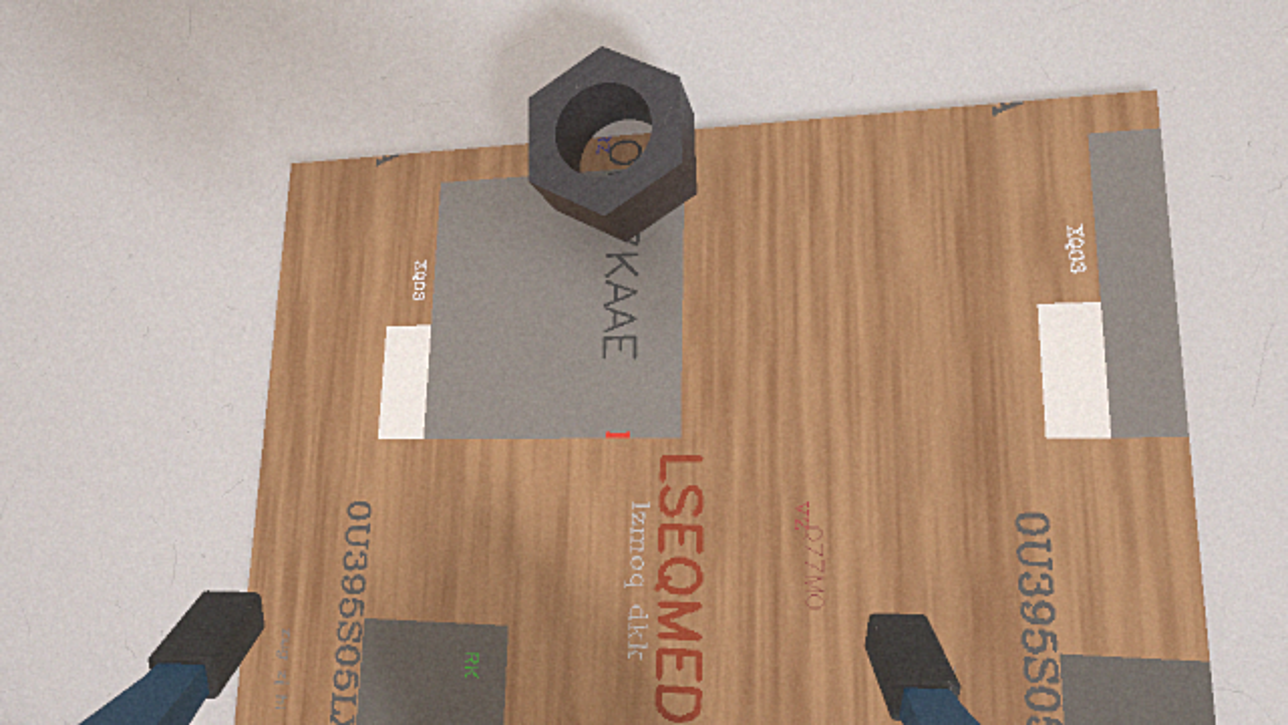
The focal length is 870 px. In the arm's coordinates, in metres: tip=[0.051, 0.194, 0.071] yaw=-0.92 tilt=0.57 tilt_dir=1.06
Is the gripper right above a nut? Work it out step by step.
Nut: at (590, 111)
Going straight down, the gripper lands at: (658, 591)
Offset right in the picture ≈ -0.020 m
Offset up in the picture ≈ 0.119 m
Picture right, in the arm's axes = (cos(yaw), sin(yaw)) = (cos(-0.92), sin(-0.92)) = (0.606, -0.796)
Picture up, in the arm's axes = (-sin(yaw), cos(yaw)) = (0.796, 0.606)
Move = offset right × picture right + offset up × picture up = -0.020 × (0.606, -0.796) + 0.119 × (0.796, 0.606) = (0.083, 0.088) m
Goal = tip + move = (0.051, 0.194) + (0.083, 0.088) = (0.134, 0.282) m
Distance to move = √(0.083² + 0.088²) = 0.121 m
Lined up (within 0.02 m)? 0.121 ≥ 0.02, so no
